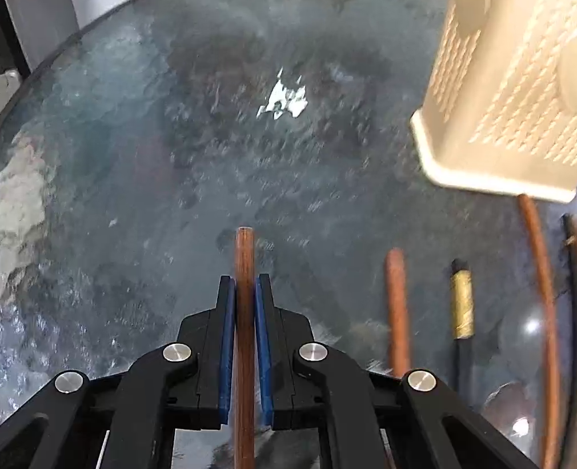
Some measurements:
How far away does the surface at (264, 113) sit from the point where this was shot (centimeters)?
That's 21.6 centimeters.
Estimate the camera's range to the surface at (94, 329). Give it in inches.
The camera is 5.4 inches from the surface at (94, 329).
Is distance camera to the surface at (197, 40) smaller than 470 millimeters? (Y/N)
Y
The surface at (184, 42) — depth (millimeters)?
About 261 millimeters from the camera.
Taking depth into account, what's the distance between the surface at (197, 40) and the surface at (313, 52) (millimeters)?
Around 102 millimeters.
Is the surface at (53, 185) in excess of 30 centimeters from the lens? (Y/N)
N
